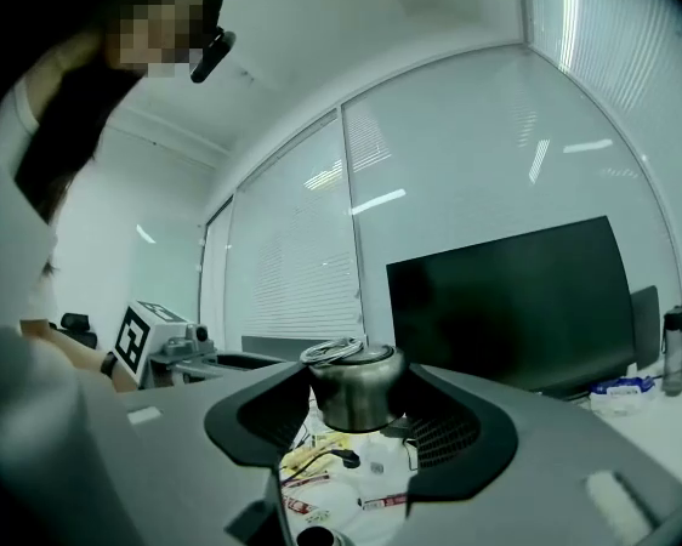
The point at 362,165 appears at a camera distance of 769 mm.
Between the point at 232,254 and the point at 367,336, the more distant from the lens is the point at 232,254.
Between the point at 336,297 and the point at 385,422, the one that lies farther from the camera is the point at 336,297.
The picture puts the point at 285,140 at a depth of 1203 mm.
From where the picture was taken, the point at 419,320 is about 394 mm away.
